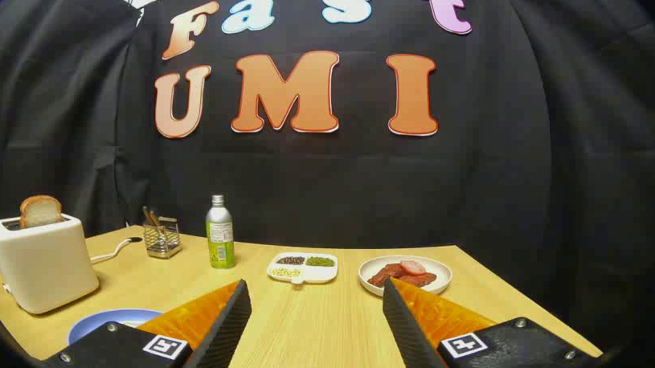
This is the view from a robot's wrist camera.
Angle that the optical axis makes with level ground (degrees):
5°
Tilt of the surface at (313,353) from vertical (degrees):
90°
